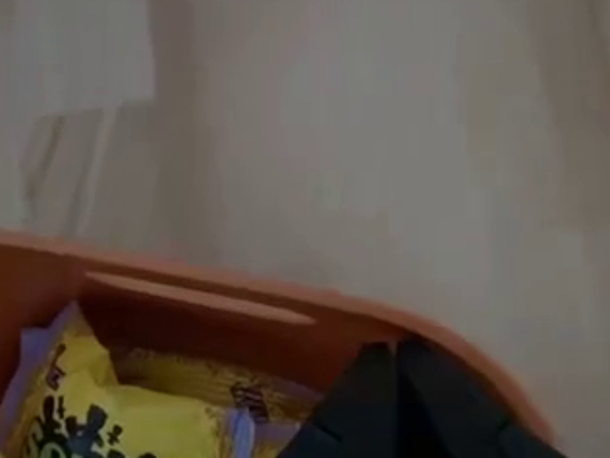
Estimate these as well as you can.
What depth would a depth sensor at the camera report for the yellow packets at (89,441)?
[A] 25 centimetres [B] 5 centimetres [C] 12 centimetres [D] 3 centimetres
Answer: [C] 12 centimetres
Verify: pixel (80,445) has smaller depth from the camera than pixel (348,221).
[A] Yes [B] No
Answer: [A] Yes
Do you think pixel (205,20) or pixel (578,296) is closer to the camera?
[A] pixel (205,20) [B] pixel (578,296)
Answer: [B] pixel (578,296)
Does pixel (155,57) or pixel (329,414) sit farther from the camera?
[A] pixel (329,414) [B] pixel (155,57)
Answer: [B] pixel (155,57)
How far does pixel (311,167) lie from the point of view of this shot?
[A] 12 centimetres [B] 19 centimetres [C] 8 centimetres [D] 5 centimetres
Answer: [B] 19 centimetres
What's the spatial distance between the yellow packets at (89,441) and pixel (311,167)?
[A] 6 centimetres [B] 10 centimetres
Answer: [B] 10 centimetres
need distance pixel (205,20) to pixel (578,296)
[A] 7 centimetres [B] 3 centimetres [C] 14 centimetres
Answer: [C] 14 centimetres
